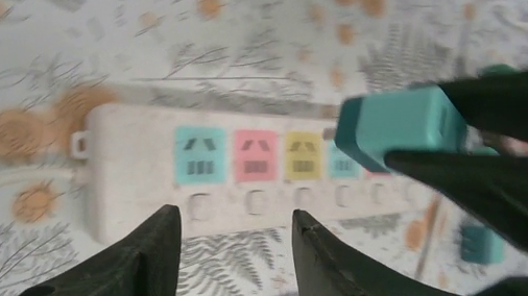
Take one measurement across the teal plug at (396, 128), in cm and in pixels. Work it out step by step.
Real span ≈ 5.3 cm
Opposite edges: (335, 141), (461, 116)
Span in pixels = √((461 - 335)² + (141 - 116)²) = 128 px
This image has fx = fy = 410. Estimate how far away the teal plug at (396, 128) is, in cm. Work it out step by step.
Distance from the camera = focal length × real span / span in pixels = 410 × 5.3 / 128 = 17.0 cm
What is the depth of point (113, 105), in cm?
22.2
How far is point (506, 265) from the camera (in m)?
0.519
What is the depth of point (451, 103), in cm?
16.9
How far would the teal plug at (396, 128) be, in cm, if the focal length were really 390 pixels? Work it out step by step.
Distance from the camera = focal length × real span / span in pixels = 390 × 5.3 / 128 = 16.1 cm
